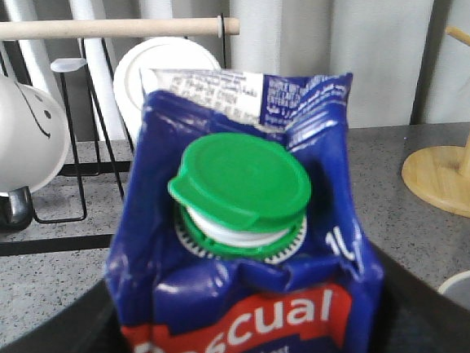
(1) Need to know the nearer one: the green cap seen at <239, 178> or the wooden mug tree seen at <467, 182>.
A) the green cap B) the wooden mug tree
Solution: A
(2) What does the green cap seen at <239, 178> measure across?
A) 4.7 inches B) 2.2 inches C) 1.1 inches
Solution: C
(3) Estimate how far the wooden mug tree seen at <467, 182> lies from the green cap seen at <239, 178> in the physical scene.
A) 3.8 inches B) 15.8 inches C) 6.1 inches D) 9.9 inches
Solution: B
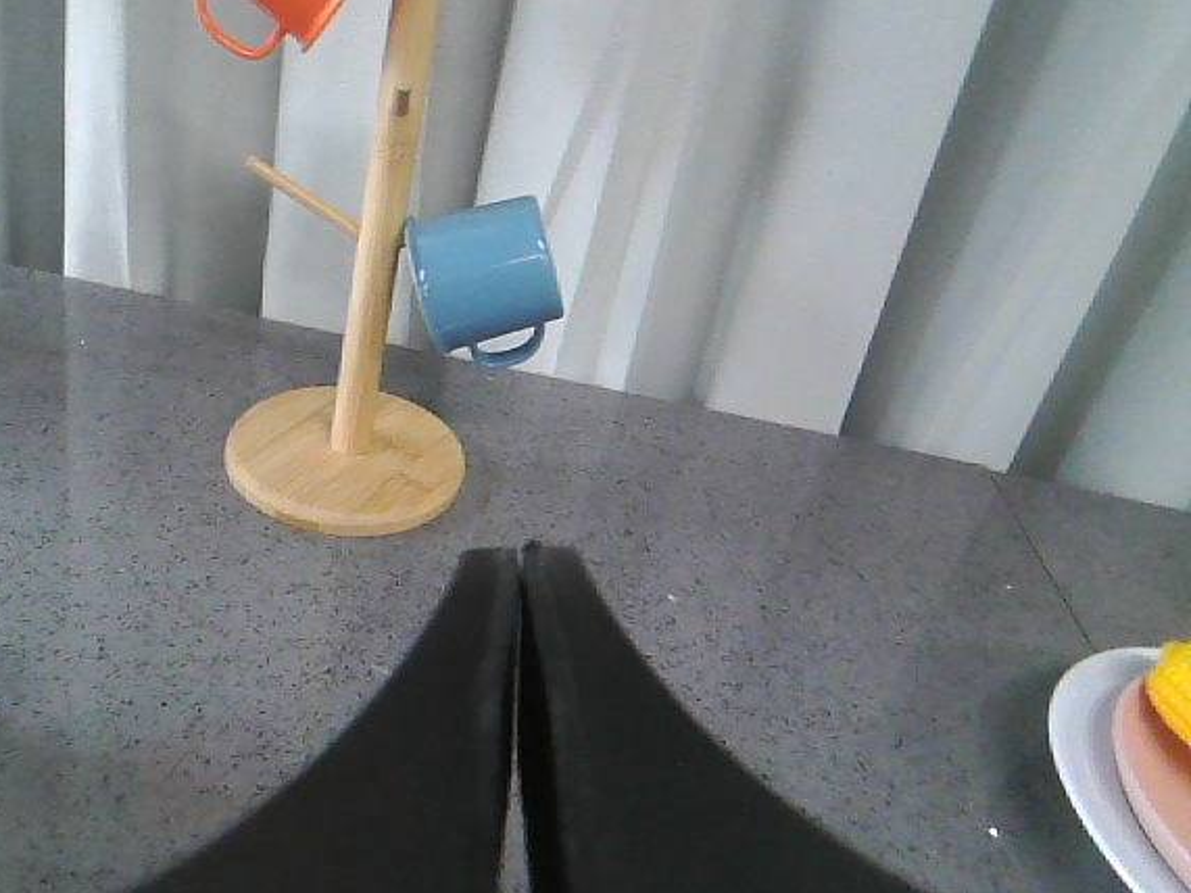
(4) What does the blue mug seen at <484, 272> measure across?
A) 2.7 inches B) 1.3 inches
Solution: A
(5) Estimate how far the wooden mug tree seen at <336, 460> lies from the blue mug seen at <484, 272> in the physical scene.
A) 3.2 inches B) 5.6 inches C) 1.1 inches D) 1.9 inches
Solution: B
